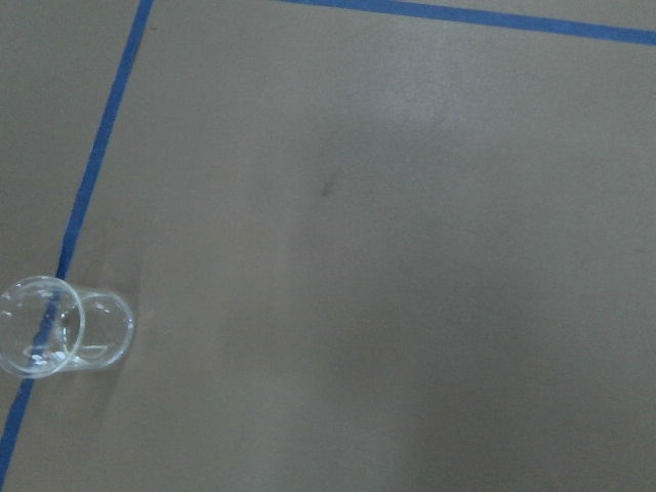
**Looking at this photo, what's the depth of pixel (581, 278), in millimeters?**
In this image, the depth of pixel (581, 278) is roughly 278 millimeters.

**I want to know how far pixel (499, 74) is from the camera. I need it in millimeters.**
The z-distance from the camera to pixel (499, 74) is 305 millimeters.

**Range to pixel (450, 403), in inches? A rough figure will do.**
From the lens, pixel (450, 403) is about 11 inches away.

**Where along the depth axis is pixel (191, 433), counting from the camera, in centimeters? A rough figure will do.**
Pixel (191, 433) is at a depth of 28 centimeters.

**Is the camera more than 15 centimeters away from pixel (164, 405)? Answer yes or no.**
Yes.

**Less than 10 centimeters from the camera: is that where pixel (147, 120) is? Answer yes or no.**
No.

